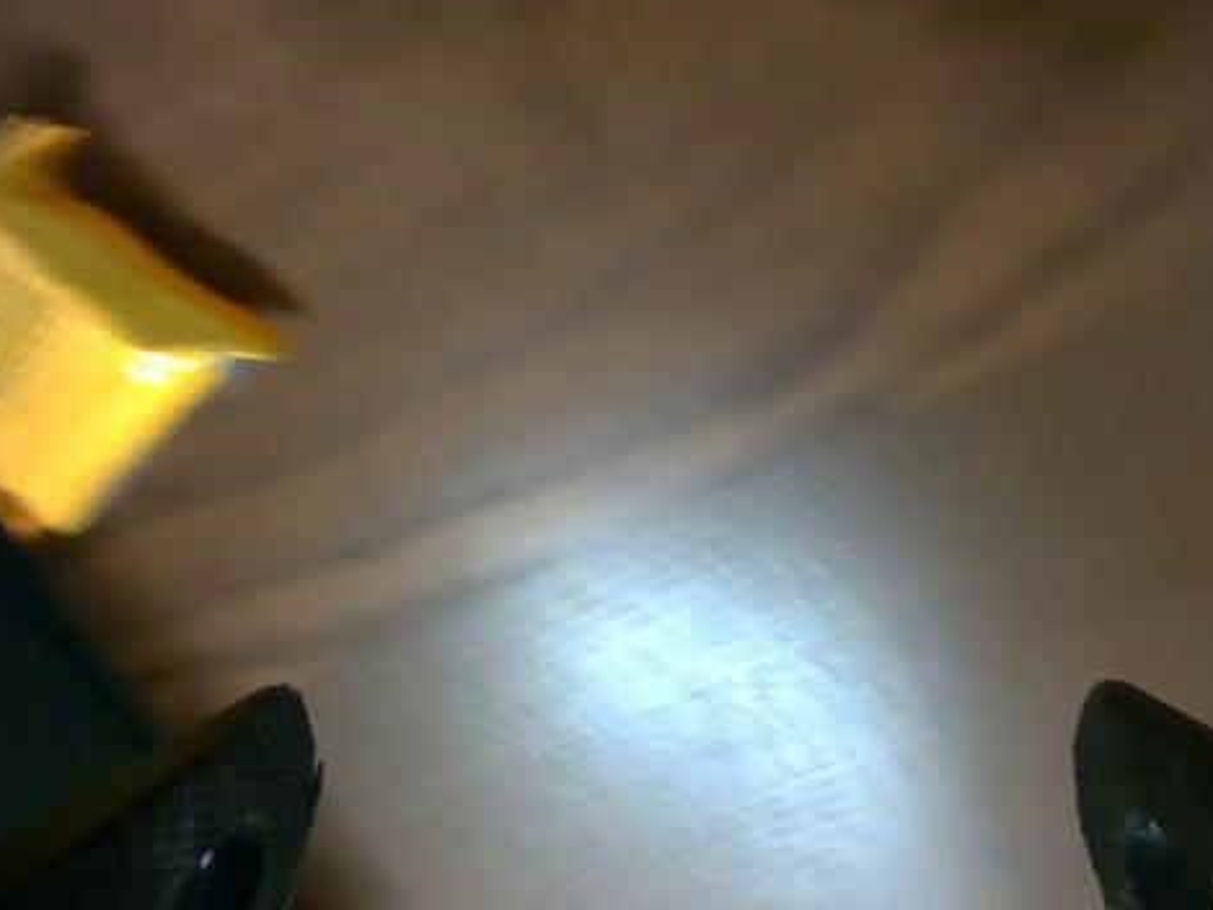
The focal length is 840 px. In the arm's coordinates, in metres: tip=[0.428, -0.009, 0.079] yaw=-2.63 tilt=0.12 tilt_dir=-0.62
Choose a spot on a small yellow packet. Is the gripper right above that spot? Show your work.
Small yellow packet: pixel (50, 342)
Spot straight below the gripper: (706, 473)
Offset right in the image ≈ -0.120 m
Offset up in the image ≈ 0.032 m
Image right, in the arm's axes = (cos(yaw), sin(yaw)) = (cos(-2.63), sin(-2.63)) = (-0.872, -0.490)
Image up, in the arm's axes = (-sin(yaw), cos(yaw)) = (0.490, -0.872)
Move = offset right · image right + offset up · image up = -0.120 · (-0.872, -0.490) + 0.032 · (0.490, -0.872) = (0.120, 0.031) m
New position = tip + move = (0.428, -0.009) + (0.120, 0.031) = (0.548, 0.022) m
Length of the move = √(0.120² + 0.031²) = 0.124 m
Lined up (within 0.02 m)? 0.124 ≥ 0.02, so no
